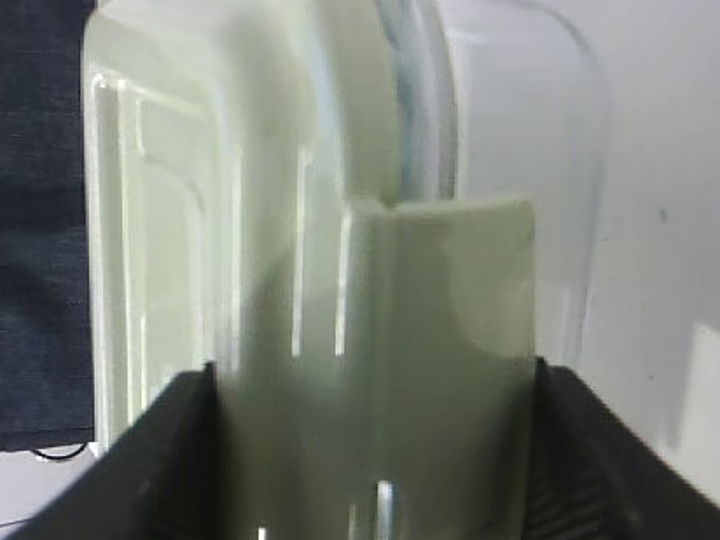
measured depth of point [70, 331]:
0.358 m
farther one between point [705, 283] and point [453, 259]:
point [705, 283]
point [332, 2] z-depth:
0.098 m
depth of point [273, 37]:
0.101 m
